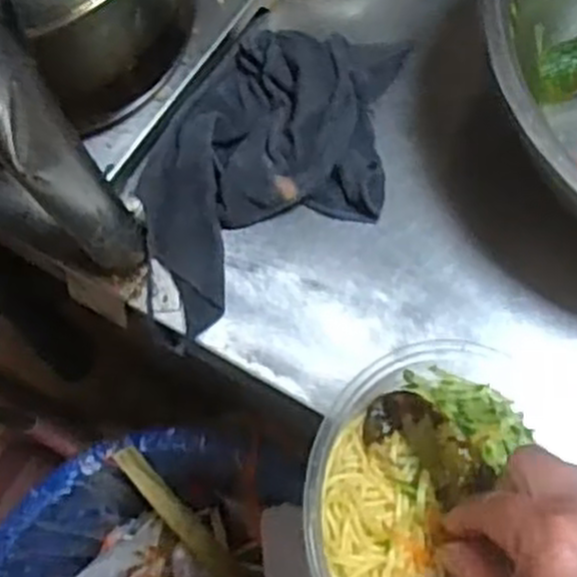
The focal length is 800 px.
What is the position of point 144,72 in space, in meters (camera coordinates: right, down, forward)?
(-0.095, -0.142, 0.520)

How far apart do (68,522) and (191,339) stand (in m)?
0.455

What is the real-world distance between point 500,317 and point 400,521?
0.166 meters

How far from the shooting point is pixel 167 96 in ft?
1.816

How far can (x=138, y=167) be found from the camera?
1.799ft

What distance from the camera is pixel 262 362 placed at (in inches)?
20.34

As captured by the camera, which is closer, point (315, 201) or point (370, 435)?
point (370, 435)

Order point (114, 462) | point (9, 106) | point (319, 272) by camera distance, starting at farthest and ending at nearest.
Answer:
point (114, 462) > point (319, 272) > point (9, 106)

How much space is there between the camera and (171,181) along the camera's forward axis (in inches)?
21.24

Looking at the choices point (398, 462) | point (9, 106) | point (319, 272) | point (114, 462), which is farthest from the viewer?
point (114, 462)

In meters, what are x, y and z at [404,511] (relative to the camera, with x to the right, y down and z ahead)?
(0.058, 0.109, 0.409)

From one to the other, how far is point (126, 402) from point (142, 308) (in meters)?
0.625

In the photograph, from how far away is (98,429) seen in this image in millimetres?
1163

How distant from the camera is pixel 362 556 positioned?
0.401m

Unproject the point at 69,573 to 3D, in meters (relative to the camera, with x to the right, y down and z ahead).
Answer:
(-0.232, 0.300, 0.910)

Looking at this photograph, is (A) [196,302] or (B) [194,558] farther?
(B) [194,558]

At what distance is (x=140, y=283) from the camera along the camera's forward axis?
0.544m

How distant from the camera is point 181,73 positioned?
560mm

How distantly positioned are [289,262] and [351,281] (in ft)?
0.144

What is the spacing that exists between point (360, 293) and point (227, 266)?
0.090 meters

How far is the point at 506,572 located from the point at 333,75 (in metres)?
0.346

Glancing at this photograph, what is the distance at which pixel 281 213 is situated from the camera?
21.47 inches

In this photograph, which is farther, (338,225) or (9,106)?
(338,225)
